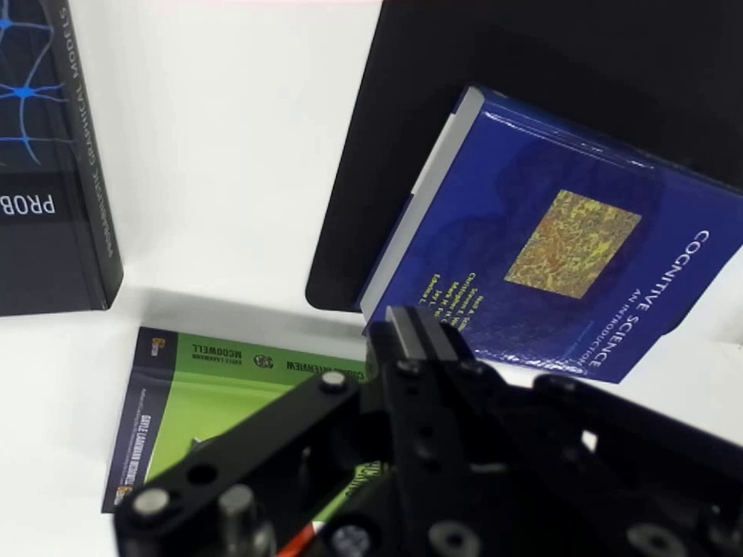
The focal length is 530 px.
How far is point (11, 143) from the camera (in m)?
0.274
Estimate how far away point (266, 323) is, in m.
0.428
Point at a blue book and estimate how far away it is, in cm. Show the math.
Position in the image: (563, 242)
Edges: (520, 365), (611, 140)
Apparent size = √((611 - 520)² + (365 - 140)²) = 243 px
Real size ≈ 18.6 cm
Distance from the camera = focal length · real size / apparent size = 530 · 18.6 / 243 = 40.6 cm
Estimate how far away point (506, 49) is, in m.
0.330
